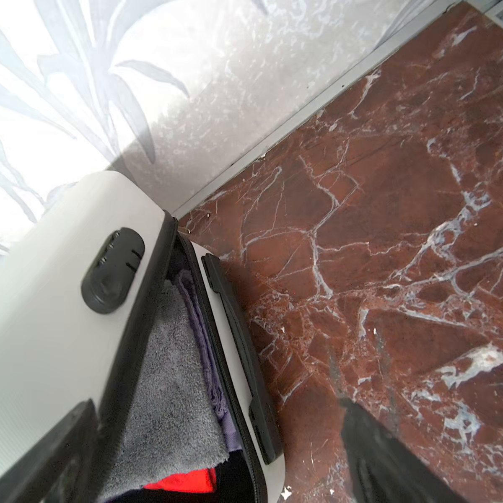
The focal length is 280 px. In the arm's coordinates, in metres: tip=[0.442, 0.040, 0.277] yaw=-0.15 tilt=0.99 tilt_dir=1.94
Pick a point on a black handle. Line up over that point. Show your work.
Black handle: at (262, 411)
Where the gripper would land: (365, 376)
Gap right in the picture ≈ -0.084 m
Gap up in the picture ≈ -0.028 m
Picture right, in the arm's axes = (cos(yaw), sin(yaw)) = (cos(-0.15), sin(-0.15)) = (0.989, -0.149)
Picture up, in the arm's axes = (-sin(yaw), cos(yaw)) = (0.149, 0.989)
Move = gap right * picture right + gap up * picture up = -0.084 * (0.989, -0.149) + (-0.028) * (0.149, 0.989) = (-0.087, -0.015) m
Goal = tip + move = (0.442, 0.040) + (-0.087, -0.015) = (0.355, 0.025) m
Distance to move = sqrt((-0.087)^2 + (-0.015)^2) = 0.088 m
Lined up before moving (within 0.02 m)? 0.088 >= 0.02, so no
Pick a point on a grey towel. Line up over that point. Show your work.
Grey towel: at (172, 441)
Where the gripper would land: (365, 376)
Gap right in the picture ≈ -0.166 m
Gap up in the picture ≈ -0.054 m
Picture right, in the arm's axes = (cos(yaw), sin(yaw)) = (cos(-0.15), sin(-0.15)) = (0.989, -0.149)
Picture up, in the arm's axes = (-sin(yaw), cos(yaw)) = (0.149, 0.989)
Move = gap right * picture right + gap up * picture up = -0.166 * (0.989, -0.149) + (-0.054) * (0.149, 0.989) = (-0.172, -0.029) m
Goal = tip + move = (0.442, 0.040) + (-0.172, -0.029) = (0.270, 0.011) m
Distance to move = sqrt((-0.172)^2 + (-0.029)^2) = 0.174 m
Lined up before moving (within 0.02 m)? 0.174 >= 0.02, so no
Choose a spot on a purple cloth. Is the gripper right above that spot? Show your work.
Purple cloth: at (184, 280)
Where the gripper would land: (365, 376)
Gap right in the picture ≈ -0.174 m
Gap up in the picture ≈ 0.107 m
Picture right, in the arm's axes = (cos(yaw), sin(yaw)) = (cos(-0.15), sin(-0.15)) = (0.989, -0.149)
Picture up, in the arm's axes = (-sin(yaw), cos(yaw)) = (0.149, 0.989)
Move = gap right * picture right + gap up * picture up = -0.174 * (0.989, -0.149) + 0.107 * (0.149, 0.989) = (-0.156, 0.132) m
Goal = tip + move = (0.442, 0.040) + (-0.156, 0.132) = (0.286, 0.172) m
Distance to move = sqrt((-0.156)^2 + 0.132^2) = 0.204 m
Lined up (within 0.02 m)? 0.204 >= 0.02, so no
